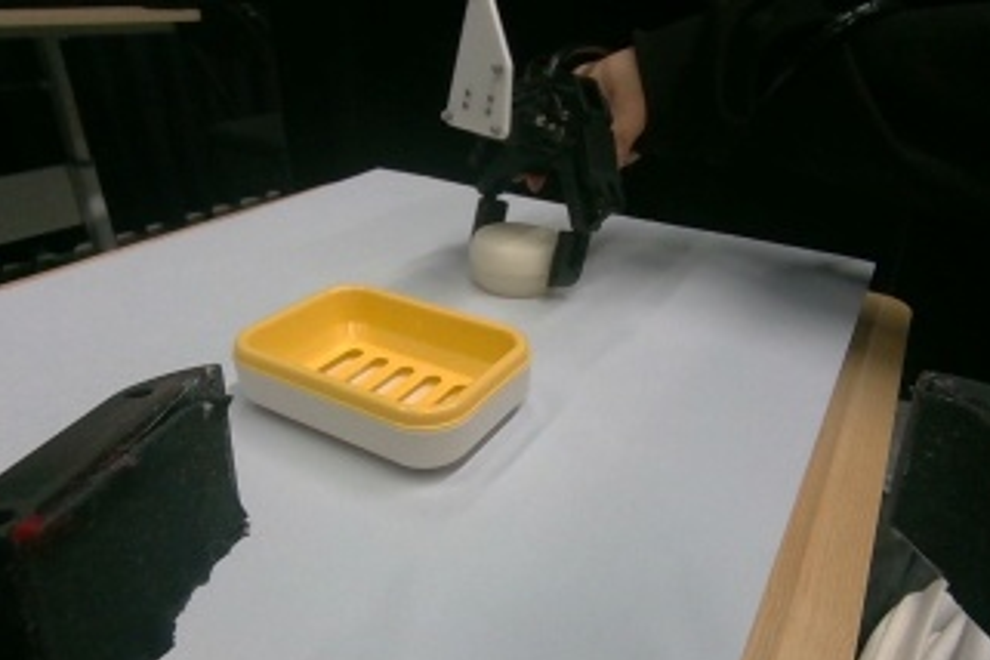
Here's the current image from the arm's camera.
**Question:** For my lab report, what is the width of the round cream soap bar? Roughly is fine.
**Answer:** ~2 in.

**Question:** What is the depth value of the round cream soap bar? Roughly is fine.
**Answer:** ~18 in.

